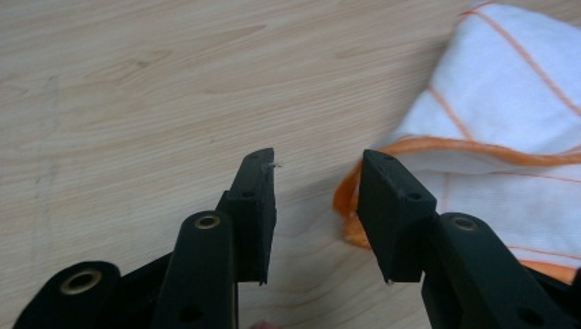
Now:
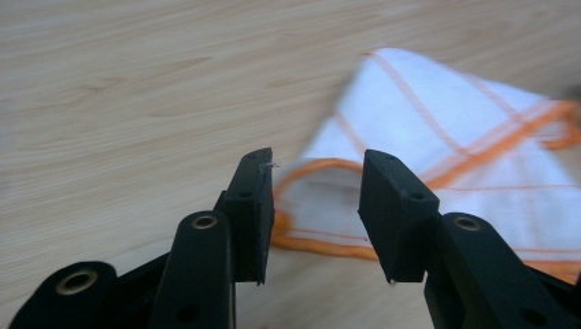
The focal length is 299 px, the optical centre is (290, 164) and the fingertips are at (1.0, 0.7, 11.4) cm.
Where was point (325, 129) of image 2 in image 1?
[416, 106]
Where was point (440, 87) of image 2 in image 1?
[572, 50]
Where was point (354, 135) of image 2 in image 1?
[452, 113]
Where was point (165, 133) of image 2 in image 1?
[221, 112]
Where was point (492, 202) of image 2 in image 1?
out of view
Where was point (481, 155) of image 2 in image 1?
out of view
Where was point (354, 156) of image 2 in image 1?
[455, 140]
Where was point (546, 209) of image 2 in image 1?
out of view
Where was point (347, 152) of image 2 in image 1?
[446, 135]
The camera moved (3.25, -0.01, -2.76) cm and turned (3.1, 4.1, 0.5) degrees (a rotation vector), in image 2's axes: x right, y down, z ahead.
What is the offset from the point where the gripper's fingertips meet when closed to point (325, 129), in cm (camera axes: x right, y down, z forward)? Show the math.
In image 1: (416, 106)
Lens distortion: small
Without the rotation = (416, 106) rotated by (-3.1, -4.1, -0.5) degrees = (390, 123)
Shift in x = 390 - 325 = 65 px
Pixels from centre = 390 - 290 = 100 px
Depth = (focal length * move right - pixels from centre * move ahead) / shift = (299 * 3.25 - 100 * (-2.76)) / 65 = (971.75 - (-276)) / 65 = 1247.75 / 65 = 19.2 cm
Right of the camera = (x - centre x) * depth / focal length = (325 - 290) * 19.2 / 299 = 2.2 cm
Down from the camera = (y - centre y) * depth / focal length = (129 - 164) * 19.2 / 299 = -2.2 cm
Offset = (right, down, depth) - fingertips = (2.2, -2.2, 19.2) - (1.0, 0.7, 11.4) = (1.2, -2.9, 7.8) cm
Between the fingers? no
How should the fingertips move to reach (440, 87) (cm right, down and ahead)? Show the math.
In image 1: (572, 50)
Lens distortion: small
Without the rotation = (572, 50) rotated by (-3.1, -4.1, -0.5) degrees = (529, 72)
Shift in x = 529 - 440 = 89 px
Pixels from centre = 529 - 290 = 239 px
Depth = (focal length * move right - pixels from centre * move ahead) / shift = (299 * 3.25 - 239 * (-2.76)) / 89 = (971.75 - (-659.64)) / 89 = 1631.39 / 89 = 18.3 cm
Right of the camera = (x - centre x) * depth / focal length = (440 - 290) * 18.3 / 299 = 9.2 cm
Down from the camera = (y - centre y) * depth / focal length = (87 - 164) * 18.3 / 299 = -4.7 cm
Offset = (right, down, depth) - fingertips = (9.2, -4.7, 18.3) - (1.0, 0.7, 11.4) = (8.2, -5.4, 6.9) cm
Between the fingers? no
